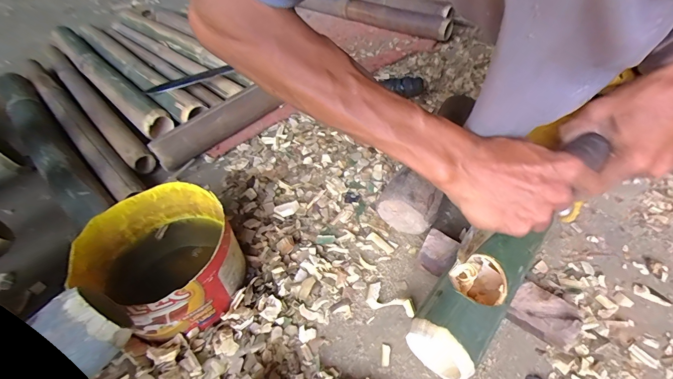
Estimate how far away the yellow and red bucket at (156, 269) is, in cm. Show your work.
Edges: (68, 261), (245, 261)
True size ≈ 19.6 cm
Apparent size = 245 − 68 = 177 px
Focal length ≈ 340 px
Distance from the camera = focal length × true size / apparent size = 340 × 19.6 / 177 = 37.6 cm
